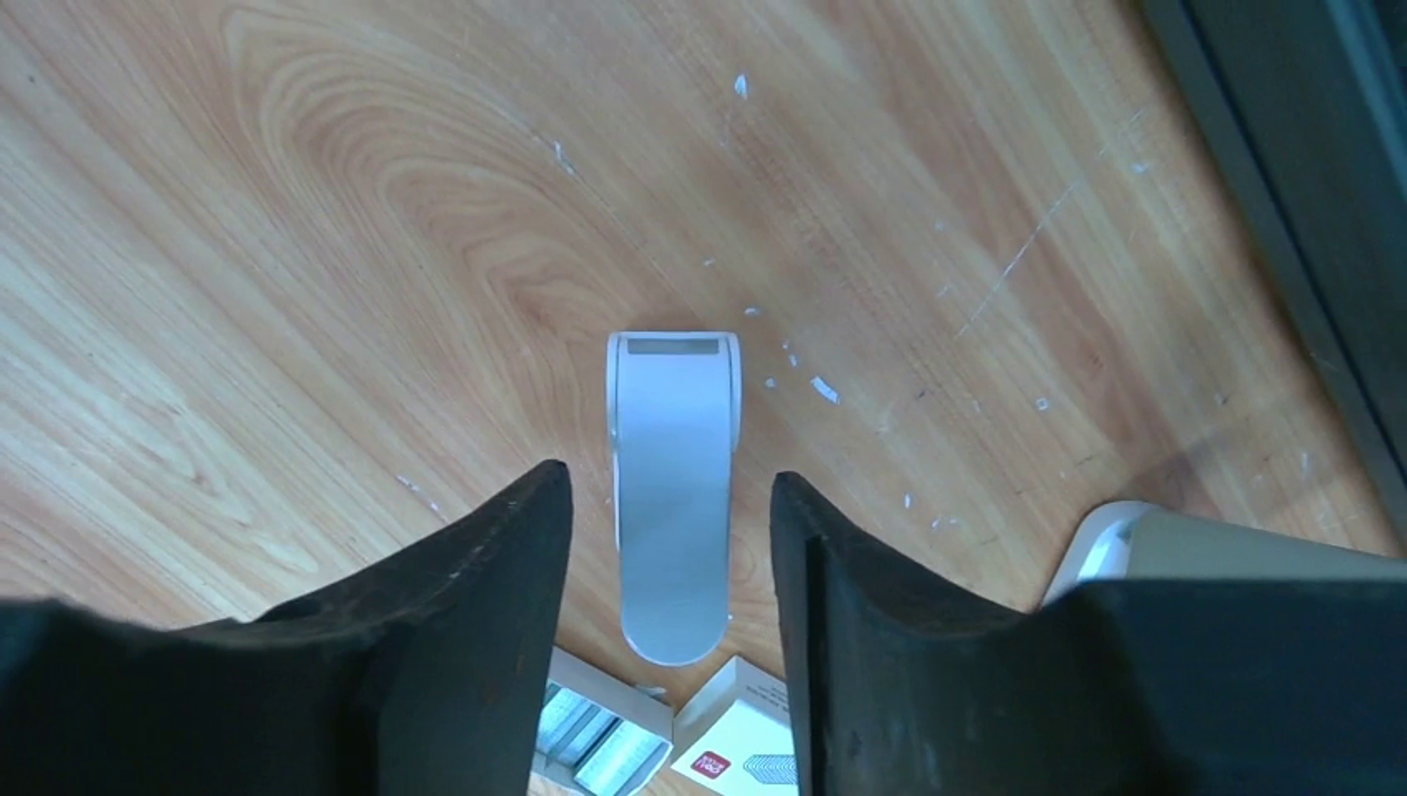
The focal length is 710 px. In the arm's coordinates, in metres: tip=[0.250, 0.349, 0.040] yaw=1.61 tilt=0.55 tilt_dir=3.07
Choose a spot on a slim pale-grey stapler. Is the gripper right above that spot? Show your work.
Slim pale-grey stapler: at (672, 556)
Spot straight below the gripper: (667, 479)
Offset right in the image ≈ 0.001 m
Offset up in the image ≈ -0.011 m
Image right, in the arm's axes = (cos(yaw), sin(yaw)) = (cos(1.61), sin(1.61)) = (-0.039, 0.999)
Image up, in the arm's axes = (-sin(yaw), cos(yaw)) = (-0.999, -0.039)
Move = offset right × image right + offset up × image up = 0.001 × (-0.039, 0.999) + (-0.011) × (-0.999, -0.039) = (0.011, 0.001) m
New position = tip + move = (0.250, 0.349) + (0.011, 0.001) = (0.261, 0.350) m
Length of the move = √(0.011² + 0.001²) = 0.011 m
Lined up (within 0.02 m)? 0.011 < 0.02, so yes
